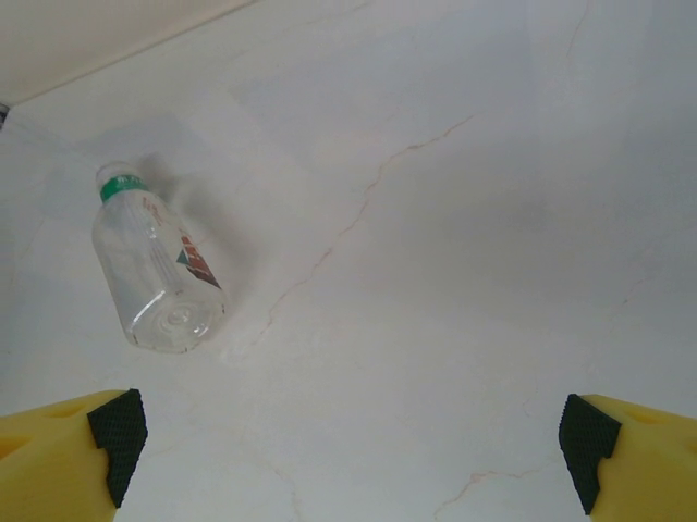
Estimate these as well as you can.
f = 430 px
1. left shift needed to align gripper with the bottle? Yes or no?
Yes.
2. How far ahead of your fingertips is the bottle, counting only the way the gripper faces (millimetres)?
About 185 mm.
